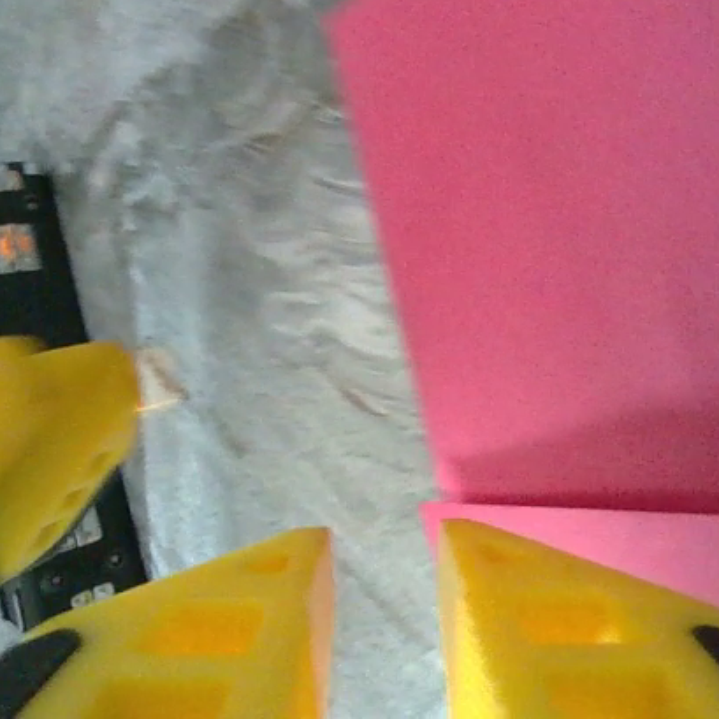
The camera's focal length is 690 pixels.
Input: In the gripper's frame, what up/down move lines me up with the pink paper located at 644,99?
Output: Go 5.5 centimetres up.
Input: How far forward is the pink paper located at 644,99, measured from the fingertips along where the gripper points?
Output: The pink paper located at 644,99: 3.7 centimetres.
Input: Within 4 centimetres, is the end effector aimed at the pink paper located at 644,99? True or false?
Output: False
